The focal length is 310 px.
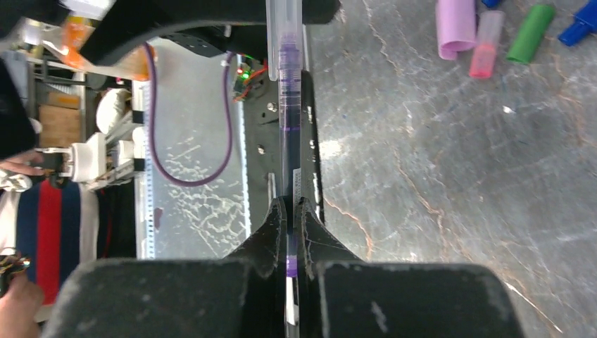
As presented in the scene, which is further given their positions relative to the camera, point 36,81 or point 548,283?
point 36,81

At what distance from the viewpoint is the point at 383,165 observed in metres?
0.253

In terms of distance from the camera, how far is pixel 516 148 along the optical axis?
0.612ft

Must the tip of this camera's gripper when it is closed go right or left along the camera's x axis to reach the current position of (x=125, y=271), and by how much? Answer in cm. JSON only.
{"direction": "left", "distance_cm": 1.8}

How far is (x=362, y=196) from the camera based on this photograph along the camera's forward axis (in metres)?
0.268

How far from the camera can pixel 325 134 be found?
29.9cm

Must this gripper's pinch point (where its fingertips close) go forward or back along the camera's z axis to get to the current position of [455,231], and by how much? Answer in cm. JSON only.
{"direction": "forward", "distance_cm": 6.2}

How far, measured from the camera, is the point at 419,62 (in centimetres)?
23.1

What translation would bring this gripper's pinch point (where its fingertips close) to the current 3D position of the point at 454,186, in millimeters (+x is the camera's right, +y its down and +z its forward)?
(112, -5, 63)

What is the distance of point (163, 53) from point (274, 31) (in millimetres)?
569

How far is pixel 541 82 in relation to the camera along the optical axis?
0.178m

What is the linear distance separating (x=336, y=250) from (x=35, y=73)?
12.401 feet

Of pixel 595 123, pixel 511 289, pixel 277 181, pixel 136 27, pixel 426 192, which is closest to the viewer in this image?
pixel 136 27

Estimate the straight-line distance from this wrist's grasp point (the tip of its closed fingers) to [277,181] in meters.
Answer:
0.197

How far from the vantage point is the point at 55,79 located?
2.915 m

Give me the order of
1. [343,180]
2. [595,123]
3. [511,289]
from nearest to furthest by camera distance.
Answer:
[595,123] → [511,289] → [343,180]

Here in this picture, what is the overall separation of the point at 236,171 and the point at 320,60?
0.184m

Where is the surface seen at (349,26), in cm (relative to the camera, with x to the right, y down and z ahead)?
(4.9, -13.3, 28.0)

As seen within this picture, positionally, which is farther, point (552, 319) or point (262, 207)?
point (262, 207)

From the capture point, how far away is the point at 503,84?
0.631ft

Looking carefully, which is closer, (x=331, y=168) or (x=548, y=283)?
(x=548, y=283)

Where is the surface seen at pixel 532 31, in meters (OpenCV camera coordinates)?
(0.137, -0.080, 0.175)

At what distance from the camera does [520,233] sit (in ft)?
0.606

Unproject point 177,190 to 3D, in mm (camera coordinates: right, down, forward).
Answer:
(-212, 36, 541)

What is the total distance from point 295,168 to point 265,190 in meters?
0.230

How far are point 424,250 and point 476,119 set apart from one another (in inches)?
3.96

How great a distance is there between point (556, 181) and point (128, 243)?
955mm
